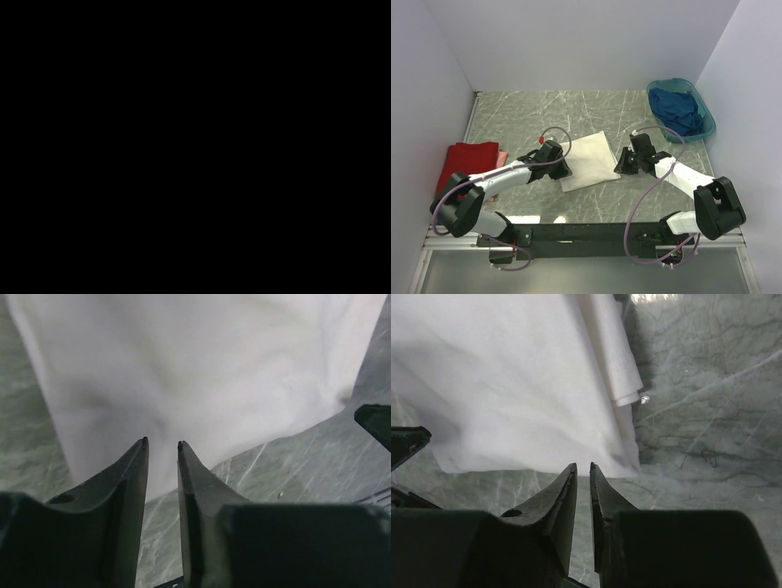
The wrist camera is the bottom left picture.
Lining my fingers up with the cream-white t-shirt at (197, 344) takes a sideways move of 1.9 centimeters to the right.
